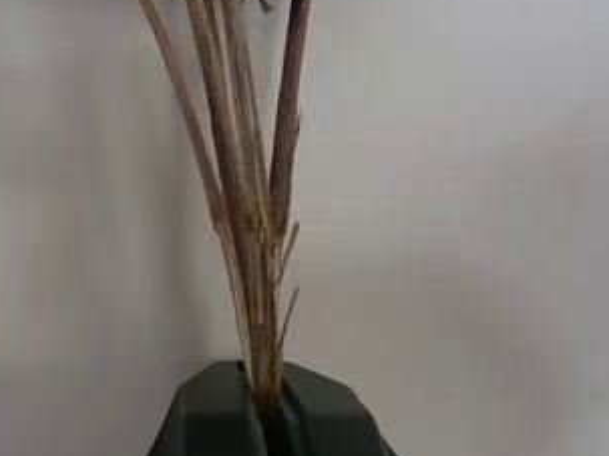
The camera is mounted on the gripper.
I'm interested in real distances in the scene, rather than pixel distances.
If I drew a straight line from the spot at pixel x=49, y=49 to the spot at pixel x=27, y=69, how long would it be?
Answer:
around 0.4 centimeters
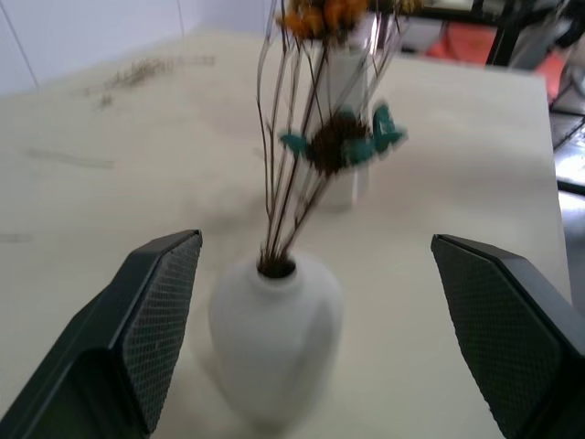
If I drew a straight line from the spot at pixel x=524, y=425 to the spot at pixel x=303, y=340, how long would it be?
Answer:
around 9.4 centimeters
